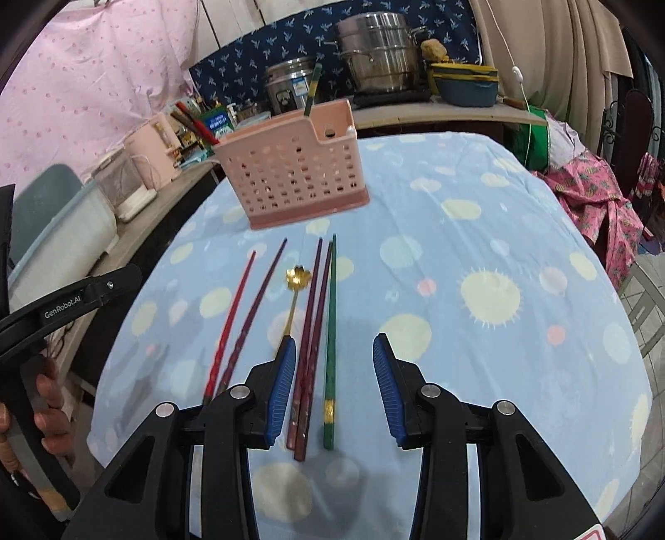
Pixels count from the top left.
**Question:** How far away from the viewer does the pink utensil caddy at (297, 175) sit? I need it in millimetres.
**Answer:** 313 mm

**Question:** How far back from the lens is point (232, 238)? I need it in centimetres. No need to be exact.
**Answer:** 38 cm

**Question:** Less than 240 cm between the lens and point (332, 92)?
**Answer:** Yes

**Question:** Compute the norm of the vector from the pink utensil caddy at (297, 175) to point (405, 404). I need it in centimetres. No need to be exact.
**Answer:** 30 cm

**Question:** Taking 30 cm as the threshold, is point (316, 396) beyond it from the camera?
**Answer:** No

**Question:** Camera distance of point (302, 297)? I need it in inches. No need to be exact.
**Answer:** 10 in

